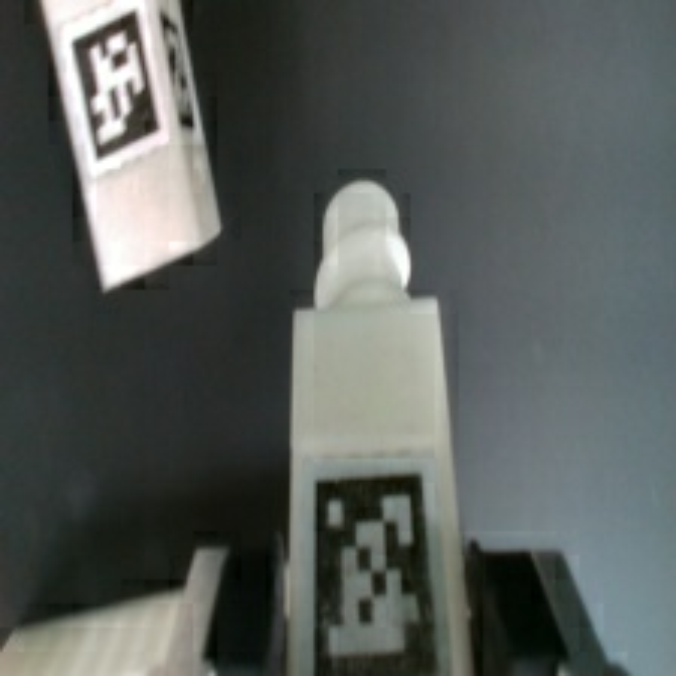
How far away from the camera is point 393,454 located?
0.276ft

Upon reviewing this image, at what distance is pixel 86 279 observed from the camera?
0.560 feet

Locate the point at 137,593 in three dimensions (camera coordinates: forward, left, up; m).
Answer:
(0.186, 0.080, -0.057)

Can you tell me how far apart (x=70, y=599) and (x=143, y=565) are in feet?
0.09

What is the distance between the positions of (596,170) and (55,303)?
0.20 meters

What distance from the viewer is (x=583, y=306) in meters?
0.18

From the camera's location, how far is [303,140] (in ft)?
0.56

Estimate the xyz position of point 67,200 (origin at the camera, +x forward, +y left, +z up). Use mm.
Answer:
(167, 96, 26)

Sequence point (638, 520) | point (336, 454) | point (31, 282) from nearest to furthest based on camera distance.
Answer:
point (336, 454), point (31, 282), point (638, 520)

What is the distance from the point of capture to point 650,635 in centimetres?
20.2

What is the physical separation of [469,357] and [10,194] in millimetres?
168

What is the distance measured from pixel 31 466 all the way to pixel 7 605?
0.04 metres

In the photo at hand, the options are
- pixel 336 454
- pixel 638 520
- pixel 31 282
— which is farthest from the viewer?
pixel 638 520

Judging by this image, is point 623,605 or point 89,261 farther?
point 623,605

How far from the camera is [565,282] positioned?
0.596 ft

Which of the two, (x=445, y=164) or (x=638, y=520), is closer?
(x=445, y=164)

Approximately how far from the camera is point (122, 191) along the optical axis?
0.457 feet

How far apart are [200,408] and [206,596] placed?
0.11 m

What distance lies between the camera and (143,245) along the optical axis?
0.463 feet

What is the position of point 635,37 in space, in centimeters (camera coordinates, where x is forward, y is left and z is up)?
(17.2, -10.6, 6.0)

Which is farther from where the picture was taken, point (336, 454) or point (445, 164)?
point (445, 164)

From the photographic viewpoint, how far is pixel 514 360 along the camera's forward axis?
0.18m
